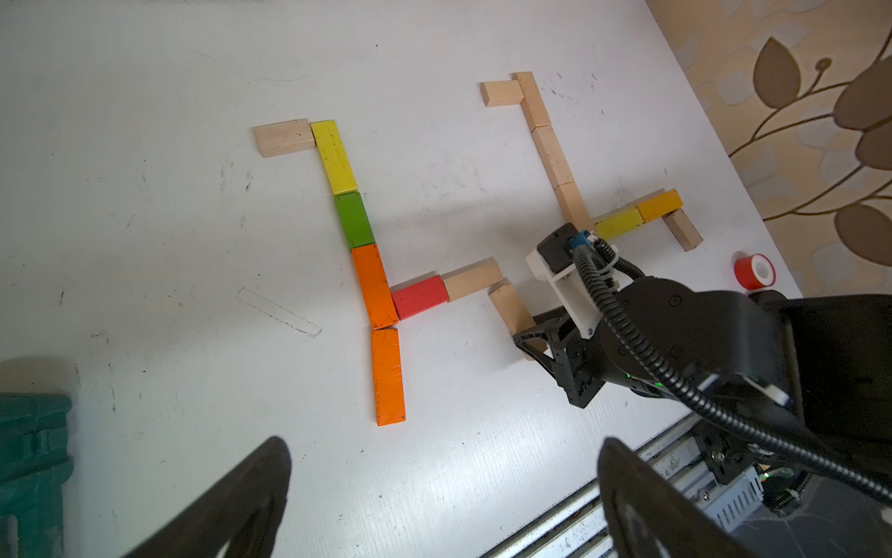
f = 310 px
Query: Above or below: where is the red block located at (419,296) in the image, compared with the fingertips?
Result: Above
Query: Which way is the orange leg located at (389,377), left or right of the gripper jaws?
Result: Left
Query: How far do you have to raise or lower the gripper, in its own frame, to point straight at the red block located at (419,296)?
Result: Down: 9 centimetres
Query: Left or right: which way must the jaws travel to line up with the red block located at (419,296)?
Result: Left
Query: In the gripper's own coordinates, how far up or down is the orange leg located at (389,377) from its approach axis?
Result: Down: 14 centimetres
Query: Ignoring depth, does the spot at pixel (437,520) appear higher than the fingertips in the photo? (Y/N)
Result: N
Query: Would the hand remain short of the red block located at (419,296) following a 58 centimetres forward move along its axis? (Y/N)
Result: N
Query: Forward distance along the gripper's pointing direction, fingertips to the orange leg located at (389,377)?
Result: 18 centimetres
